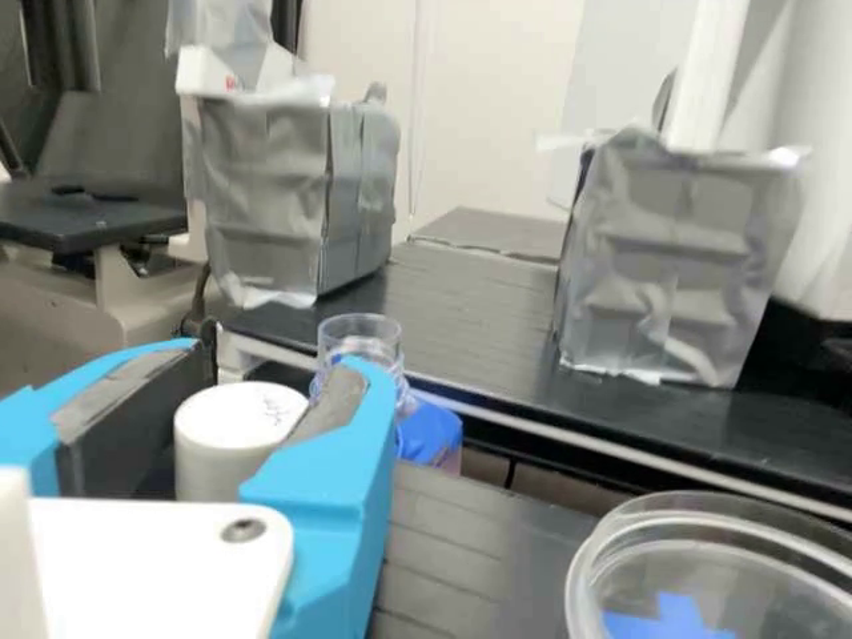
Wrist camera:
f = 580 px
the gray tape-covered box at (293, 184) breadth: 0.138 metres
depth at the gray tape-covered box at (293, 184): 0.339 metres
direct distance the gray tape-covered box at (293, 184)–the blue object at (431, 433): 0.177 metres
